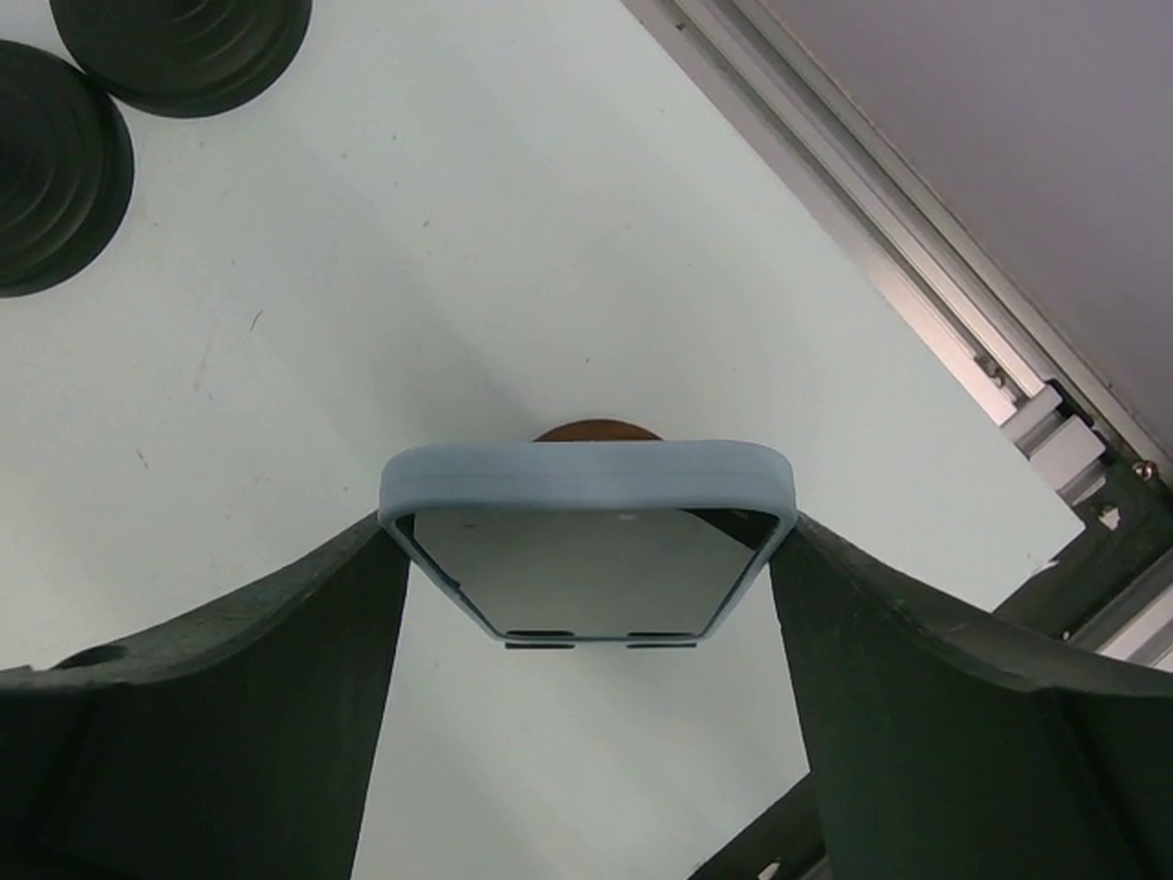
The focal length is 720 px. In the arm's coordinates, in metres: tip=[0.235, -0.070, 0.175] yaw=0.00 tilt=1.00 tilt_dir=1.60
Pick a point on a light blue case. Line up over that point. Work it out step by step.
Light blue case: pixel (580, 541)
Going straight down, the gripper lands at: (589, 526)
Offset right in the image ≈ -0.001 m
Offset up in the image ≈ -0.003 m
Image right, in the arm's axes = (cos(yaw), sin(yaw)) = (cos(0.00), sin(0.00)) = (1.000, 0.000)
Image up, in the arm's axes = (-sin(yaw), cos(yaw)) = (0.000, 1.000)
Move = offset right × image right + offset up × image up = -0.001 × (1.000, 0.000) + (-0.003) × (0.000, 1.000) = (-0.001, -0.003) m
New position = tip + move = (0.235, -0.070) + (-0.001, -0.003) = (0.234, -0.073) m
Length of the move = √((-0.001)² + (-0.003)²) = 0.003 m
Lined up before the move (within 0.02 m)? 0.003 < 0.02, so yes
